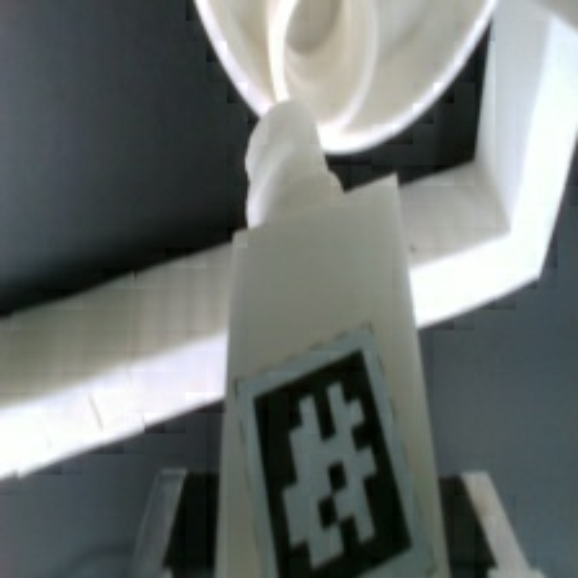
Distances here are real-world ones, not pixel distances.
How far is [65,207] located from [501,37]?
171 millimetres

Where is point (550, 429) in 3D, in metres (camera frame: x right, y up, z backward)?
(0.182, -0.058, -0.289)

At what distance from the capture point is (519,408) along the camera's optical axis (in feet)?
0.889

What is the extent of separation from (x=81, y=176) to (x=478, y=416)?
0.787 ft

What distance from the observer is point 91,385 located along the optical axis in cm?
15.2

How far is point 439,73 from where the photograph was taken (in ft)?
0.436

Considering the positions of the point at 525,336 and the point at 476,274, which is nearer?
the point at 476,274

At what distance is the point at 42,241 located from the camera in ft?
0.528

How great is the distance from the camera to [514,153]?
0.156 m

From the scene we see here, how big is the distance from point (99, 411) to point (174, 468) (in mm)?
78

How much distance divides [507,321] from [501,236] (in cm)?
8.4

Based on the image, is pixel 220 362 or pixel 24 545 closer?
pixel 220 362

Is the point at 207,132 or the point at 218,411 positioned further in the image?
the point at 218,411

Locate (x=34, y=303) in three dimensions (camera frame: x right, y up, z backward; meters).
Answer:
(-0.108, -0.004, -0.171)

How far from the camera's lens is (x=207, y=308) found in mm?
162

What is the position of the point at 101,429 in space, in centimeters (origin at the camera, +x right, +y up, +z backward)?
(-7.5, -3.2, -16.1)

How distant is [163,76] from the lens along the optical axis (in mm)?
145

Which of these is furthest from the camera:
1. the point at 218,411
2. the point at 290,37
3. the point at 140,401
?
the point at 218,411

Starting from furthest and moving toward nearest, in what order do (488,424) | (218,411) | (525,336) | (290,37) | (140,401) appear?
(488,424)
(525,336)
(218,411)
(140,401)
(290,37)

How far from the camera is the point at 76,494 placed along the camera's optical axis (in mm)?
221

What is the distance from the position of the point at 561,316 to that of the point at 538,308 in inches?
0.78

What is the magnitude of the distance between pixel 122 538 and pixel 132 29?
177 mm

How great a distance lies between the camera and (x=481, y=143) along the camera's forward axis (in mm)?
177
